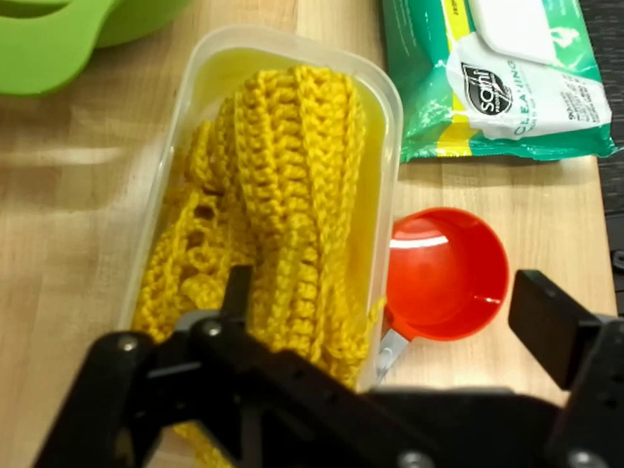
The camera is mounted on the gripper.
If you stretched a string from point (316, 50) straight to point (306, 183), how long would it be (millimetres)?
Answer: About 94 millimetres.
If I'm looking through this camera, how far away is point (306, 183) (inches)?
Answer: About 7.5 inches.
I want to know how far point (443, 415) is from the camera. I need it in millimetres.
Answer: About 90 millimetres.
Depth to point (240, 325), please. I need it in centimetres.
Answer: About 11.8 centimetres.
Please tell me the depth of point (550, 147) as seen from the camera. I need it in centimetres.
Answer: About 32.1 centimetres.
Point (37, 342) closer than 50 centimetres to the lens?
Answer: Yes.
